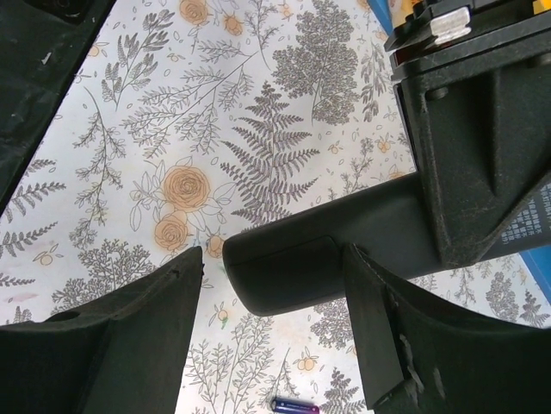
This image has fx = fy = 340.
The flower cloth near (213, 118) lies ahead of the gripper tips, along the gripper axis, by 18 cm.
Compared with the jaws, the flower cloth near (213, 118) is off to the left.
